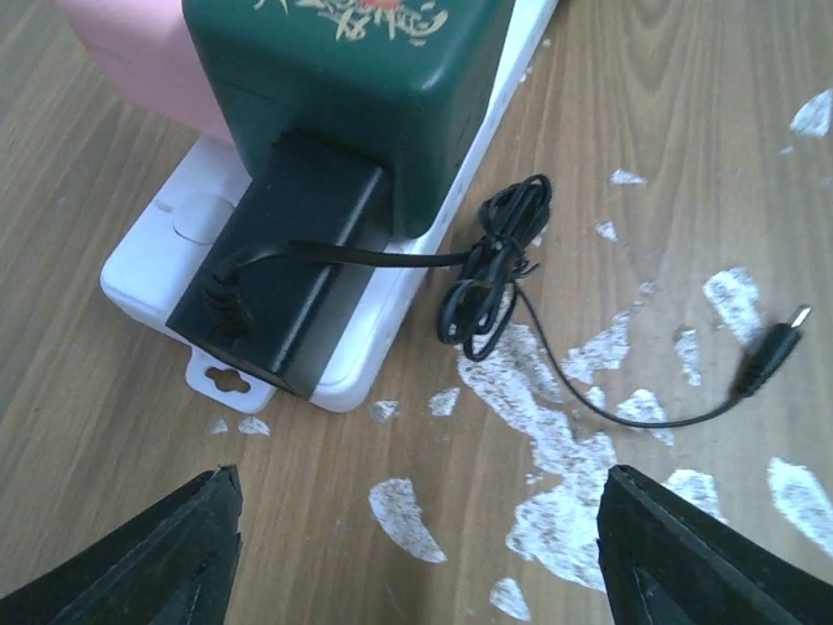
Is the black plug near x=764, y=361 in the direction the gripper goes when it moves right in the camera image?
yes
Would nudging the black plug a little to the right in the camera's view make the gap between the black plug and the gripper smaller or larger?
larger
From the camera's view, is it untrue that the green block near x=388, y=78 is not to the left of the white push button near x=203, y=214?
no
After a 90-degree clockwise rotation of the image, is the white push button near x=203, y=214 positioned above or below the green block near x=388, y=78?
above
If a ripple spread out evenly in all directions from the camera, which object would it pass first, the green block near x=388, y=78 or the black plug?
the green block
